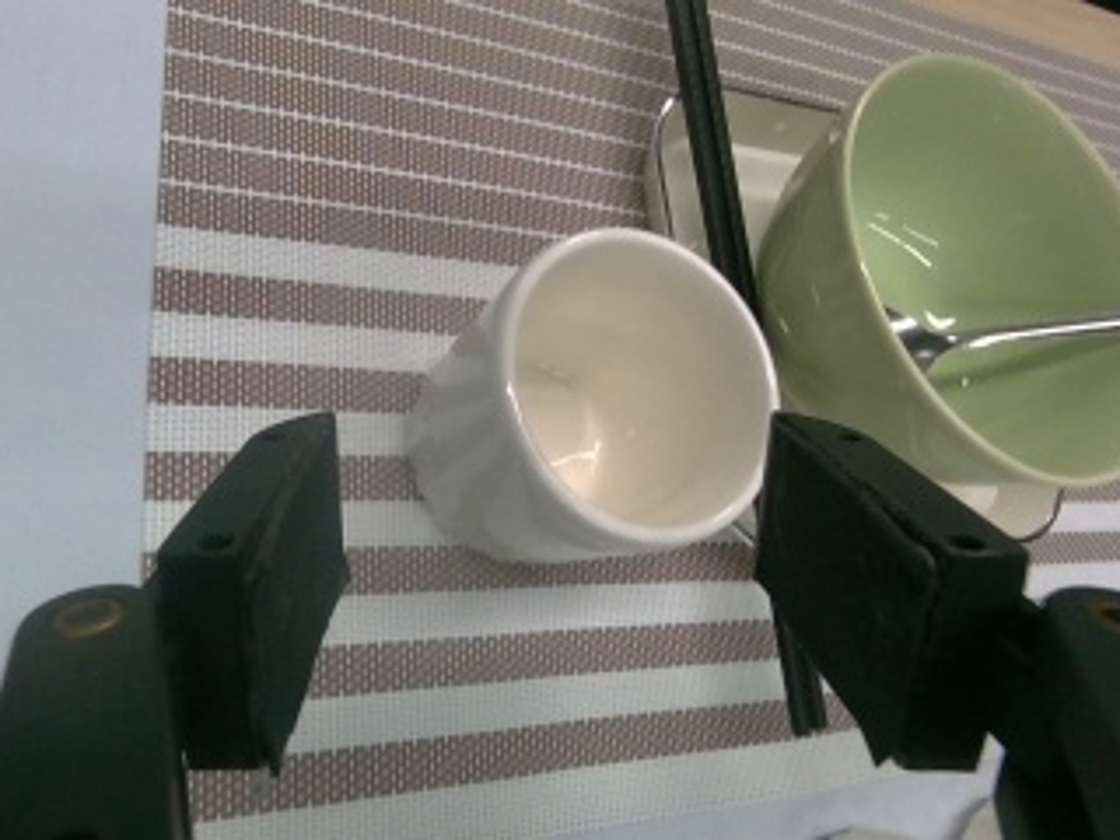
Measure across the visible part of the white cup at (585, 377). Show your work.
Real size ≈ 5.9 cm
Edge pixels: (566, 238), (611, 553)
Size in pixels = √((611 − 566)² + (553 − 238)²) = 318 px
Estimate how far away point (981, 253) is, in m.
0.245
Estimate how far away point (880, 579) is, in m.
0.078
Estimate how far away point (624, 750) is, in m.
0.198
